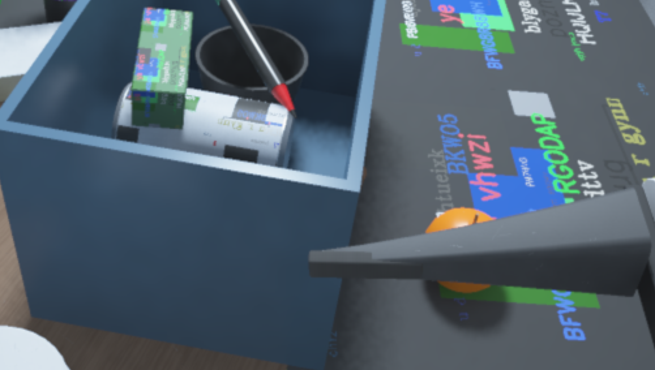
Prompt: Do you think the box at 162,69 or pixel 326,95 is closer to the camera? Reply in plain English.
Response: It's the box at 162,69.

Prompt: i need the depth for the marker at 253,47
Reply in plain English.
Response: I'd estimate 56.4 centimetres.

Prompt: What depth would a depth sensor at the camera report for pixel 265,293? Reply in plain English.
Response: Approximately 47.4 centimetres.

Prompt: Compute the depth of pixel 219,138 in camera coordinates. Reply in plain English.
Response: About 53.1 centimetres.

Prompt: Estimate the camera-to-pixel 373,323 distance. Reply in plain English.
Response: Roughly 55.6 centimetres from the viewpoint.

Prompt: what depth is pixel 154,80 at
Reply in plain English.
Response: That's 50.8 centimetres.

